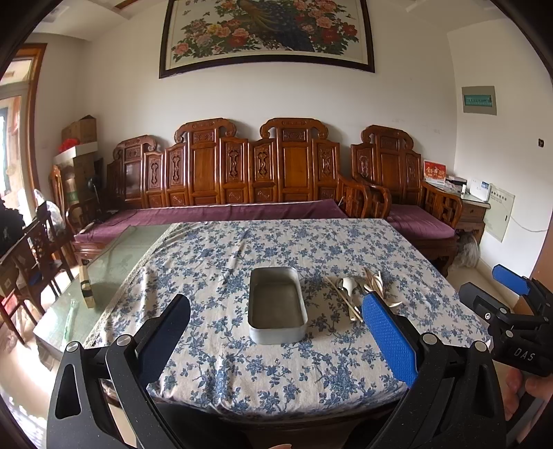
Point column 229, row 103 and point column 102, row 265 differ in depth, and the closer of them is point column 102, row 265.
Point column 411, row 86 appears at a camera distance of 127 cm.
Between point column 418, row 135 and point column 234, row 249, the one that lies farther from the camera is point column 418, row 135.
Relative to the camera, point column 316, row 184 sits at a depth of 157 cm.
Relative to the camera, point column 101, row 159 sits at a depth of 147 cm.
